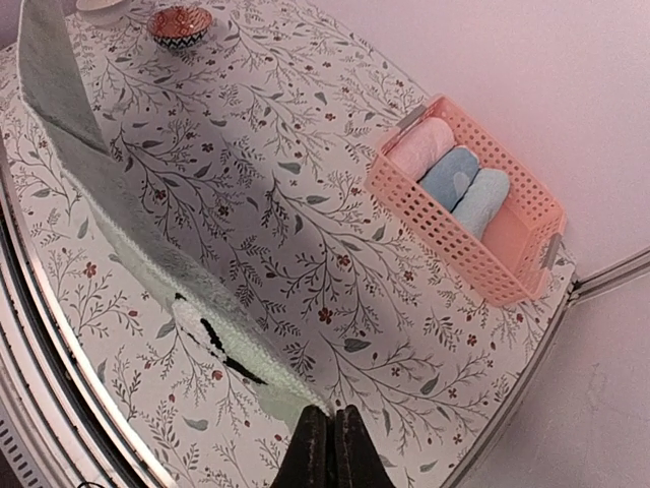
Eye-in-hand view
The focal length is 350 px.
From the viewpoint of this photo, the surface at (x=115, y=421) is 29.1 centimeters away.
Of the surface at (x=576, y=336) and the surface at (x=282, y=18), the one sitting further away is the surface at (x=282, y=18).
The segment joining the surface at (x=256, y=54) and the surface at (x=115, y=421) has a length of 60.6 centimeters.
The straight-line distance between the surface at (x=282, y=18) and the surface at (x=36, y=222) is 60.5 centimeters.
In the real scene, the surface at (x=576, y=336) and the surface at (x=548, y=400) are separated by 14.0 centimeters, point to point.
